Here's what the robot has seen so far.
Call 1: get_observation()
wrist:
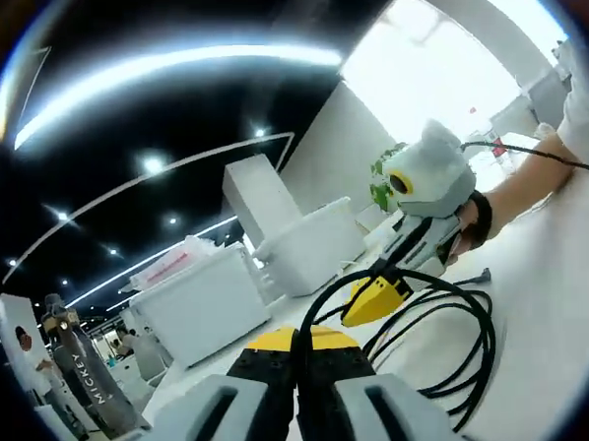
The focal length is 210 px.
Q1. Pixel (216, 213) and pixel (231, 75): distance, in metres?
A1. 3.5m.

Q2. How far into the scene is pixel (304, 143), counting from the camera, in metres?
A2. 3.8m.

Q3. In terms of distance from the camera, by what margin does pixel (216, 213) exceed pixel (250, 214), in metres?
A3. 1.8m.

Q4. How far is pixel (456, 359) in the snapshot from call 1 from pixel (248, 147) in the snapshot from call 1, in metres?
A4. 3.7m.

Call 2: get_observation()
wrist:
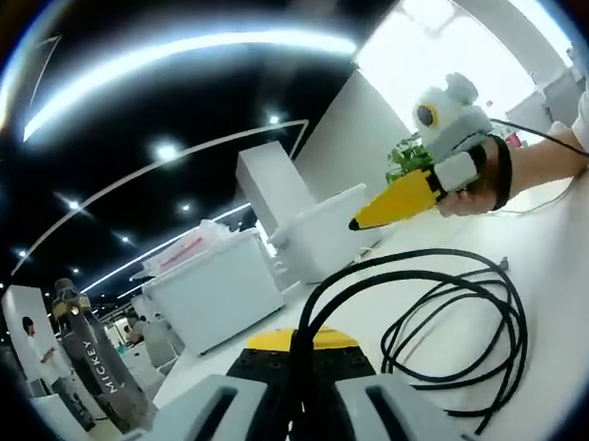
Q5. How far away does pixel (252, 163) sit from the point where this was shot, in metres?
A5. 3.1m.

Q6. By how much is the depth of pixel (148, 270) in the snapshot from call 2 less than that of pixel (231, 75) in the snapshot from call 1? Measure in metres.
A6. 1.3m.

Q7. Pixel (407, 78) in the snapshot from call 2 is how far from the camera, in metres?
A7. 1.9m.

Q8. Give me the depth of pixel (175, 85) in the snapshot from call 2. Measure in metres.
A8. 1.6m.

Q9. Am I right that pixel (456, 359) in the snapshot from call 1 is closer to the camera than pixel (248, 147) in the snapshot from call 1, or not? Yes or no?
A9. Yes.

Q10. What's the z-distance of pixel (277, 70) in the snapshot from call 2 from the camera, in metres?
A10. 2.1m.

